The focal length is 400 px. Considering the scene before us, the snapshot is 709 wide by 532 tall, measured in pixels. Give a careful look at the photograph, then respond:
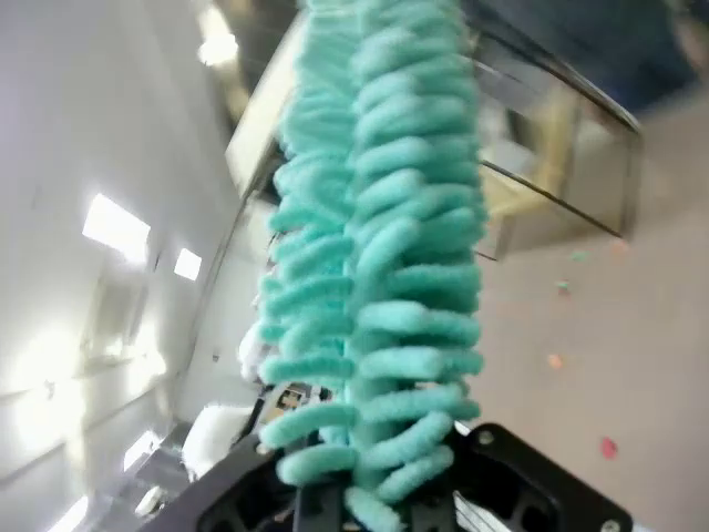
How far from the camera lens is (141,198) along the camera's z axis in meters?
2.681

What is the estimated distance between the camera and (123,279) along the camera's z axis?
278.5cm

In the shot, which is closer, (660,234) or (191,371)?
(660,234)

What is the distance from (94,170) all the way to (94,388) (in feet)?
5.880

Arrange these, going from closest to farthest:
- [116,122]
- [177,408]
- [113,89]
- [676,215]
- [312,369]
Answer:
[312,369]
[676,215]
[113,89]
[116,122]
[177,408]

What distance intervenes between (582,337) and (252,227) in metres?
5.017

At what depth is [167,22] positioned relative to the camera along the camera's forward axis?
1.996 m

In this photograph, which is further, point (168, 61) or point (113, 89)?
point (168, 61)

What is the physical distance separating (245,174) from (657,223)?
16.864 feet

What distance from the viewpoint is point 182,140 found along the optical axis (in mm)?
2981

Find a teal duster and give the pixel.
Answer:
[377,255]

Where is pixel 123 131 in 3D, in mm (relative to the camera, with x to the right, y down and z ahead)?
(-1467, -901, 2119)

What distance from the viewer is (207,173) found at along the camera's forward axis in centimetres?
382.4

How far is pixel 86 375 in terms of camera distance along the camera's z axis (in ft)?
8.215

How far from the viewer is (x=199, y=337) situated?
510.4cm

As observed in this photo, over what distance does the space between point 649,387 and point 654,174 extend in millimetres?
305

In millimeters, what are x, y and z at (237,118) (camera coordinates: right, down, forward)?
(-1561, -2064, 4868)

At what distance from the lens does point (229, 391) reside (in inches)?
200.81
